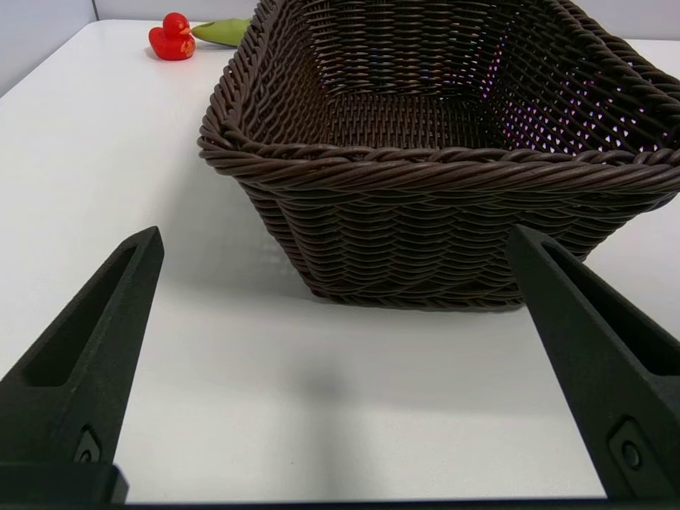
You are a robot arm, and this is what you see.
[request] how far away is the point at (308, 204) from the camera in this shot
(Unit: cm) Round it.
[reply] About 17 centimeters.
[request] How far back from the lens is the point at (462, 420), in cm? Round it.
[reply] About 19 centimeters.
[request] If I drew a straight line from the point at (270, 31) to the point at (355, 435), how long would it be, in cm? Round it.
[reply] About 22 centimeters.
